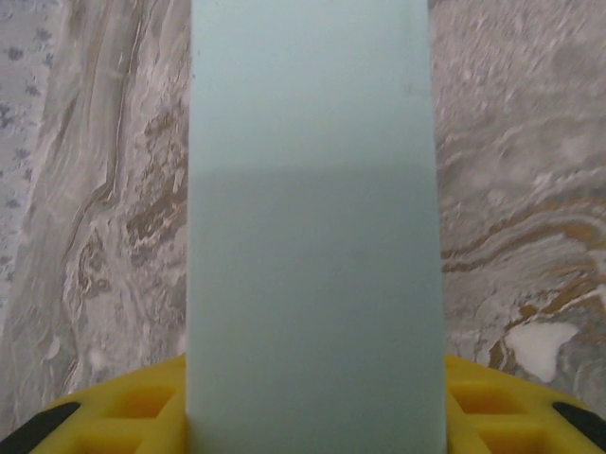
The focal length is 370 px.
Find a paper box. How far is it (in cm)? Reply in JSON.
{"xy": [312, 237], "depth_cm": 5.9}
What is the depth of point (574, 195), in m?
0.123
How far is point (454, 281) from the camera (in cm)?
14.3
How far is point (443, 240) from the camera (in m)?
0.145
